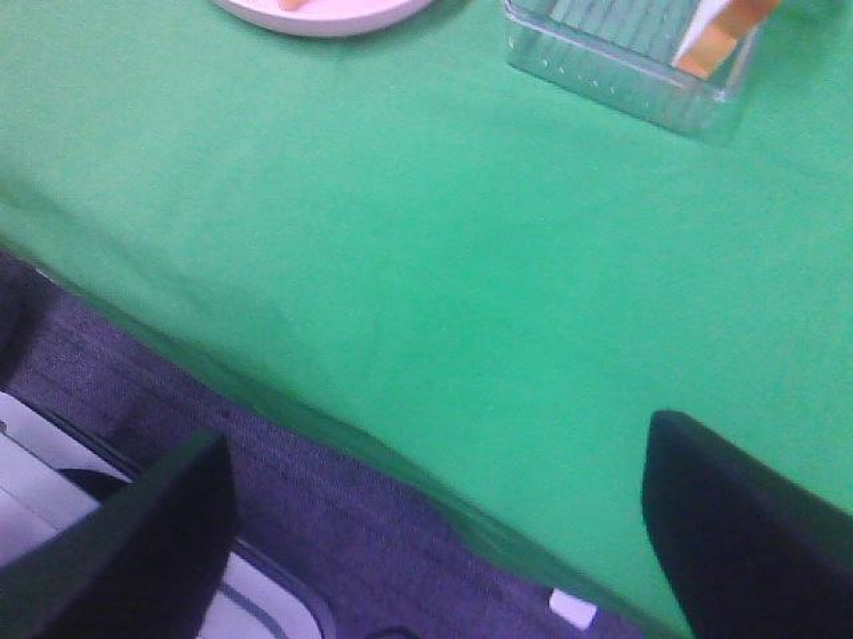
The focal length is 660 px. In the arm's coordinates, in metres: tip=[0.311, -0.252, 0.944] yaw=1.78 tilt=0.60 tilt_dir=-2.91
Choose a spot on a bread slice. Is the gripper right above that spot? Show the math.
Bread slice: at (713, 40)
Going straight down, the gripper lands at: (420, 461)
Gap right in the picture ≈ 0.158 m
Gap up in the picture ≈ 0.224 m
Picture right, in the arm's axes = (cos(yaw), sin(yaw)) = (cos(1.78), sin(1.78)) = (-0.208, 0.978)
Picture up, in the arm's axes = (-sin(yaw), cos(yaw)) = (-0.978, -0.208)
Move = gap right × picture right + gap up × picture up = 0.158 × (-0.208, 0.978) + 0.224 × (-0.978, -0.208) = (-0.252, 0.108) m
Goal = tip + move = (0.311, -0.252) + (-0.252, 0.108) = (0.059, -0.144) m
Distance to move = √((-0.252)² + 0.108²) = 0.274 m
Lined up (within 0.02 m)? 0.274 ≥ 0.02, so no
